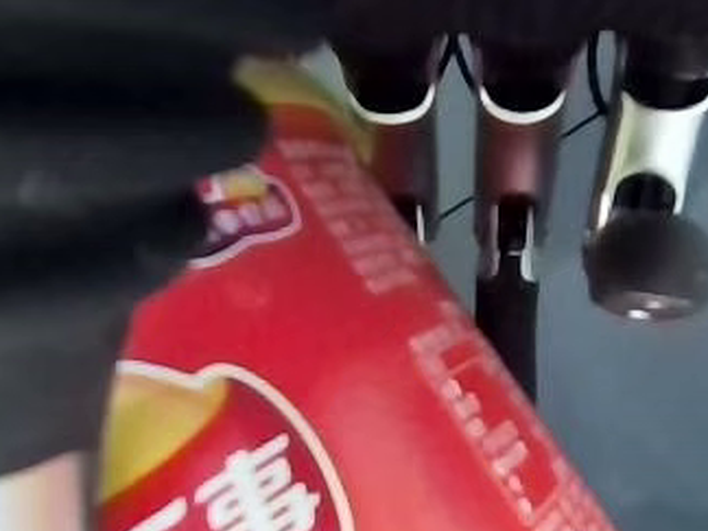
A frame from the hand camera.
Measured from the camera, is point (431, 442) farther than point (597, 272)? Return a boolean.
Answer:
False
How far away from the viewer does point (661, 25) sit? [centimeters] Just the number.
Answer:
7.8
Which is further into the scene, point (370, 215) or point (523, 250)?
Answer:
point (523, 250)
Could you check which is nearer to the camera, point (512, 320) or point (656, 18)?
Answer:
point (656, 18)
Distance from point (523, 250) to point (656, 18)? [centimeters] Just the number.
Answer:
7.6
